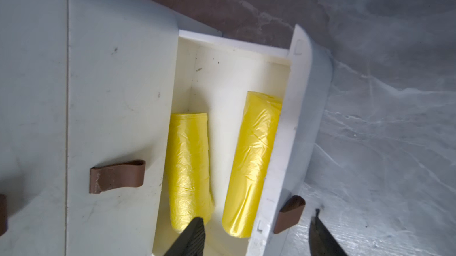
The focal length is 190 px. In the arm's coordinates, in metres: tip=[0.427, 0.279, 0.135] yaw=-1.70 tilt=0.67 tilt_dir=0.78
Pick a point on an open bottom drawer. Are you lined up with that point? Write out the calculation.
Open bottom drawer: at (286, 134)
Spot straight below the gripper: (319, 164)
Error right in the picture ≈ 0.000 m
Error up in the picture ≈ 0.039 m
Picture right, in the arm's axes = (cos(yaw), sin(yaw)) = (cos(-1.70), sin(-1.70)) = (-0.129, -0.992)
Picture up, in the arm's axes = (-sin(yaw), cos(yaw)) = (0.992, -0.129)
Move = error right * picture right + error up * picture up = 0.000 * (-0.129, -0.992) + 0.039 * (0.992, -0.129) = (0.039, -0.005) m
Target = tip + move = (0.427, 0.279) + (0.039, -0.005) = (0.466, 0.274) m
Distance to move = sqrt(0.039^2 + (-0.005)^2) = 0.039 m
Lined up (within 0.02 m)? 0.039 >= 0.02, so no
